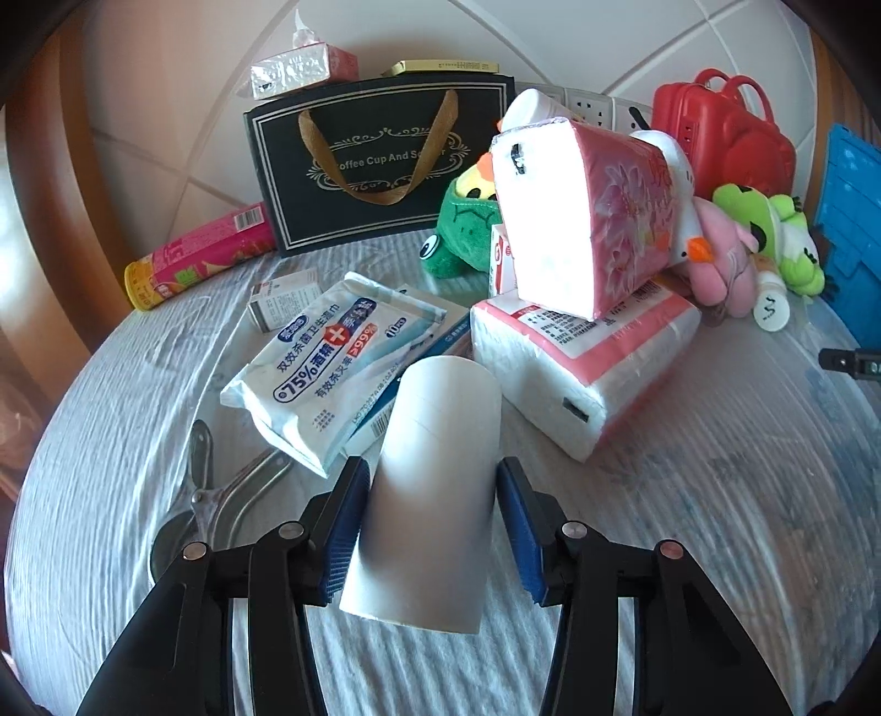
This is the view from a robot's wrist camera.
With the wipes pack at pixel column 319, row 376 as the destination, does the white cardboard tube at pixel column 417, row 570 travel closer to the camera or farther from the camera? Format: JSON

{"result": "farther"}

Would the white cardboard tube be narrow enough to fit between fingers spread 4 in apart? Format: JSON

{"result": true}

To put the white cardboard tube at the wipes pack, which way in the frame must it move? Answer with up or down. Format: JSON

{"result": "up"}

